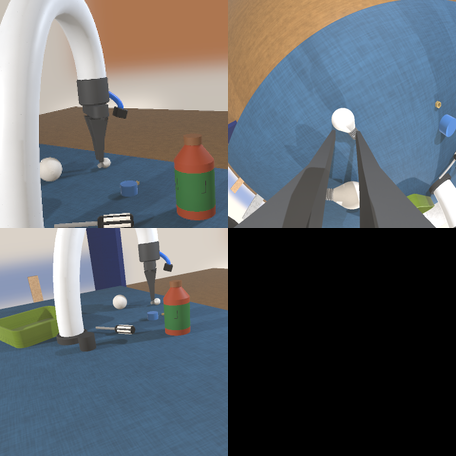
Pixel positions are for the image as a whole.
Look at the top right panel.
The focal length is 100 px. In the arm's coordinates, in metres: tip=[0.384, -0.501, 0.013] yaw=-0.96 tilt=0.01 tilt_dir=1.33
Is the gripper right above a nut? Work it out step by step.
Nut: at (439, 104)
Spot straight below the gripper: (345, 132)
Gap right in the picture ≈ 0.145 m
Gap up in the picture ≈ 0.039 m
Picture right, in the arm's axes = (cos(yaw), sin(yaw)) = (cos(-0.96), sin(-0.96)) = (0.574, -0.819)
Picture up, in the arm's axes = (-sin(yaw), cos(yaw)) = (0.819, 0.574)
Move = gap right * picture right + gap up * picture up = 0.145 * (0.574, -0.819) + 0.039 * (0.819, 0.574) = (0.115, -0.096) m
Target = tip + move = (0.384, -0.501) + (0.115, -0.096) = (0.499, -0.597) m
Distance to move = sqrt(0.115^2 + (-0.096)^2) = 0.150 m
Lined up (within 0.02 m)? 0.150 >= 0.02, so no
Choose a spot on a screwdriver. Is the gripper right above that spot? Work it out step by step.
Screwdriver: at (455, 153)
Spot straight below the gripper: (345, 132)
Gap right in the picture ≈ 0.290 m
Gap up in the picture ≈ -0.077 m
Picture right, in the arm's axes = (cos(yaw), sin(yaw)) = (cos(-0.96), sin(-0.96)) = (0.574, -0.819)
Picture up, in the arm's axes = (-sin(yaw), cos(yaw)) = (0.819, 0.574)
Move = gap right * picture right + gap up * picture up = 0.290 * (0.574, -0.819) + (-0.077) * (0.819, 0.574) = (0.103, -0.282) m
Target = tip + move = (0.384, -0.501) + (0.103, -0.282) = (0.487, -0.783) m
Distance to move = sqrt(0.103^2 + (-0.282)^2) = 0.300 m
Lined up (within 0.02 m)? 0.300 >= 0.02, so no
